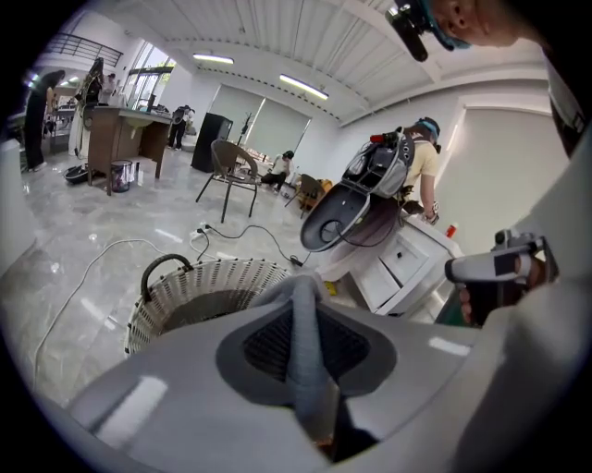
need distance point (416, 310) to the basket near (212, 286)
Looks like 1.196 m.

At what distance from the camera does point (178, 307) appear?
Depth: 0.275 m.

What distance separates point (339, 120) from the camera?
Close to 3.777 m.

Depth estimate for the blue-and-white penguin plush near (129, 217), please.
I can't answer that: there isn't a blue-and-white penguin plush in the photo.

